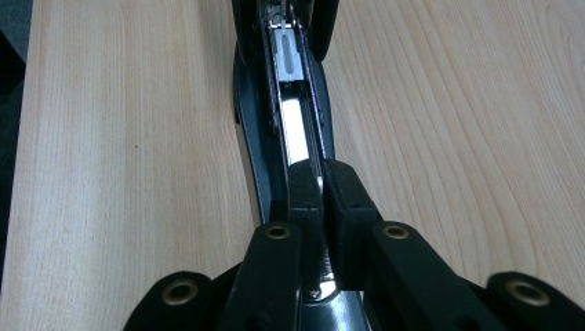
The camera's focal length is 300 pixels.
Q1. Is pixel [341, 197] nearer to the camera than pixel [57, 311], or the other way round?
A1. Pixel [341, 197].

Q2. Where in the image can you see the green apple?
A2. Can't see any green apple.

